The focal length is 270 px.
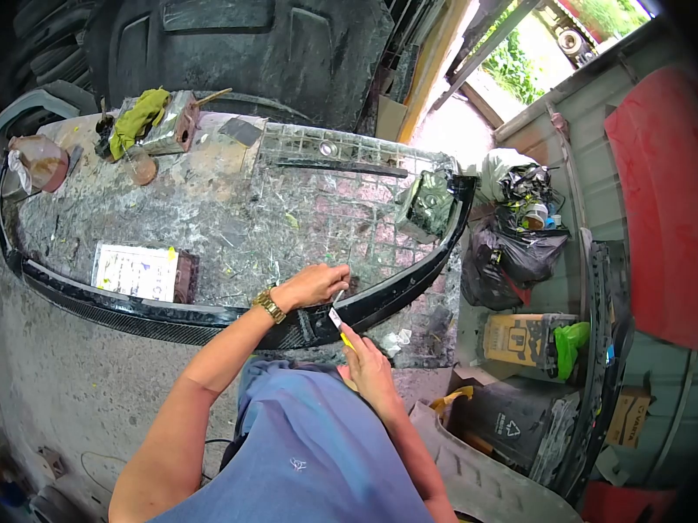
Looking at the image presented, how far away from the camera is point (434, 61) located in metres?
1.105

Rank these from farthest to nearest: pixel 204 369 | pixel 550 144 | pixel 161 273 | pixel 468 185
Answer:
pixel 550 144 → pixel 468 185 → pixel 161 273 → pixel 204 369

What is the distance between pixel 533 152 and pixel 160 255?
2.384m

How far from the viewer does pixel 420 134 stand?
74.06 inches

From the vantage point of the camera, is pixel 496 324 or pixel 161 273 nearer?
pixel 161 273

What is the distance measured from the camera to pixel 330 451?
26.4cm

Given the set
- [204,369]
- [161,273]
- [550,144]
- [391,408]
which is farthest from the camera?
[550,144]

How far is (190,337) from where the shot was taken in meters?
0.463

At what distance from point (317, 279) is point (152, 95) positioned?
0.648 metres

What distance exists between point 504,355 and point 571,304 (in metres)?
0.566

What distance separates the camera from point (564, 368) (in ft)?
3.100

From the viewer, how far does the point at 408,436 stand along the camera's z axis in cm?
37.3

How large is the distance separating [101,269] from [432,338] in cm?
82.0

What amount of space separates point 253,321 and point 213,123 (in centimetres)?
60.3

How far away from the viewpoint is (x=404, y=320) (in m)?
0.642

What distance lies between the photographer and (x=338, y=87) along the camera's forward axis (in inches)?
47.19

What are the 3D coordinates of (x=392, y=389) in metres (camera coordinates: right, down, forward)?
(0.078, 0.224, 0.428)

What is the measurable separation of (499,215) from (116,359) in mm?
2457

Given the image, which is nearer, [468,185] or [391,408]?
[391,408]

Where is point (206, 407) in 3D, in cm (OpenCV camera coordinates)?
(-18.8, 19.4, 28.0)

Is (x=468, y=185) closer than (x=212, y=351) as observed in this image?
No

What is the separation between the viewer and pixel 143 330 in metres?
0.434

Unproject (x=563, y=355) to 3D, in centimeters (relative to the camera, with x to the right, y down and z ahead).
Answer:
(108.9, 45.8, 95.8)
